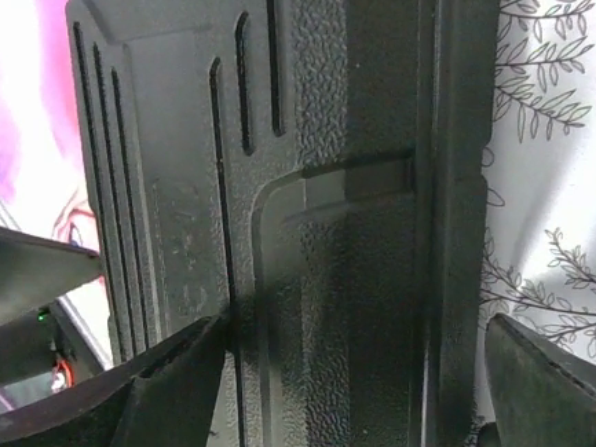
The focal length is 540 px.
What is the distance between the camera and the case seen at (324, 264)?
11.1cm
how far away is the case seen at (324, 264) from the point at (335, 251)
0.4cm
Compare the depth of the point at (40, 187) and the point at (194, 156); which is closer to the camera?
the point at (194, 156)
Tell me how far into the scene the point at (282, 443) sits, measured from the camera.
13.3cm
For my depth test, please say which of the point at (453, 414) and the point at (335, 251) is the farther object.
the point at (453, 414)
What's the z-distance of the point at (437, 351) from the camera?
12.7cm
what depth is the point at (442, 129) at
11.6cm
